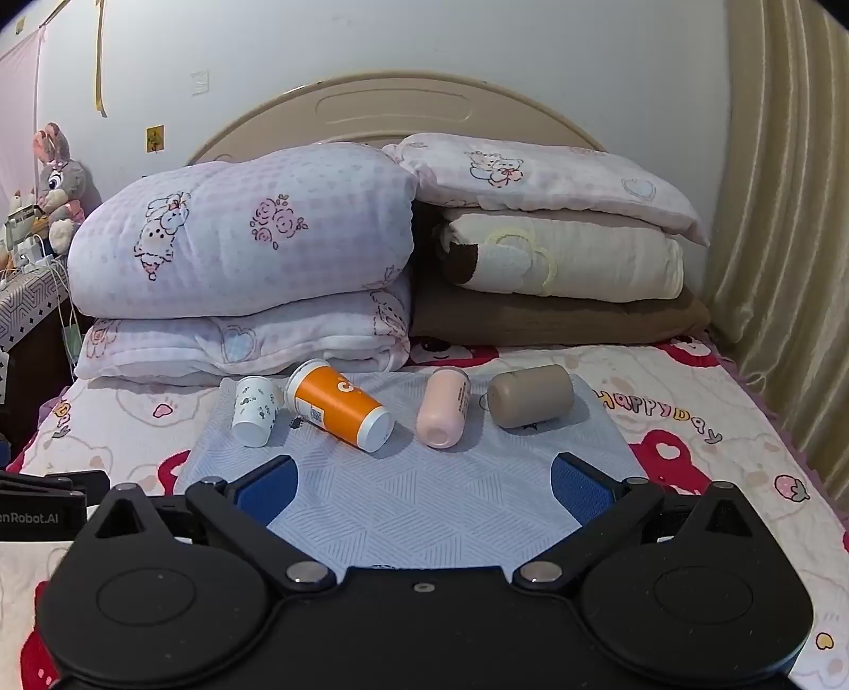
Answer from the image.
[request] In this photo, which way must the cup travel vertically to reach the cloth near (216, 238): up or down?
[reply] up
[request] In this gripper camera view, is the cup too wide to fit between fingers that open to 200 mm?
[reply] no
[request] Which direction must the cloth near (216, 238) be moved, horizontally, to be centred in the photograph?
[reply] right
